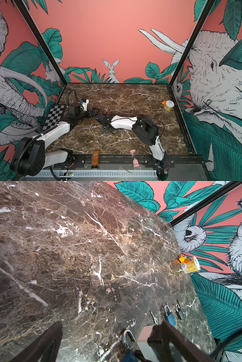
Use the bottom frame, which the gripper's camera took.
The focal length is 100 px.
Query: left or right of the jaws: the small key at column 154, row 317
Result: Hmm, right.
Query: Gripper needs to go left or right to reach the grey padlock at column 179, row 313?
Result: Right for the grey padlock at column 179, row 313.
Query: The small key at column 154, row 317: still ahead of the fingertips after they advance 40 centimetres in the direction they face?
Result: Nope.
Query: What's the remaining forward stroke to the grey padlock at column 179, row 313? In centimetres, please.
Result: Close to 20.6 centimetres.
